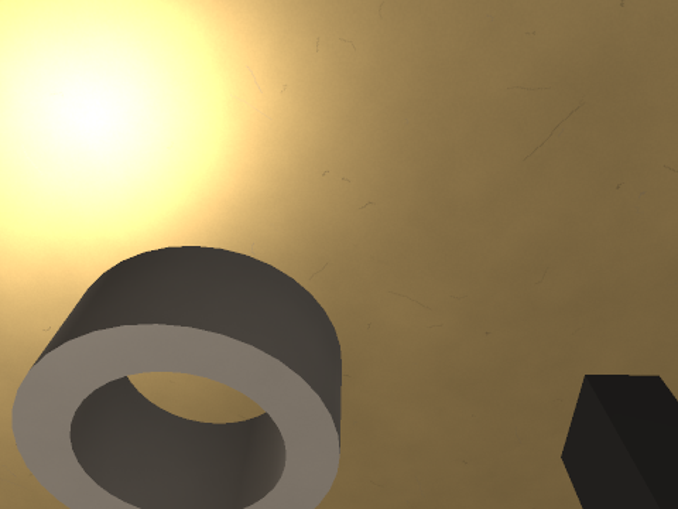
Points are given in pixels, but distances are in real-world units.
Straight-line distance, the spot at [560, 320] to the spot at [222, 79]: 160 millimetres.
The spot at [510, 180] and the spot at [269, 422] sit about 147 millimetres from each other.
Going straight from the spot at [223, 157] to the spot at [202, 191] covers 16 millimetres.
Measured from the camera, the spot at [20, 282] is 224 millimetres away.
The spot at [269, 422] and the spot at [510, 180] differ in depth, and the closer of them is the spot at [510, 180].
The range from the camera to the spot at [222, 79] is 183 millimetres.
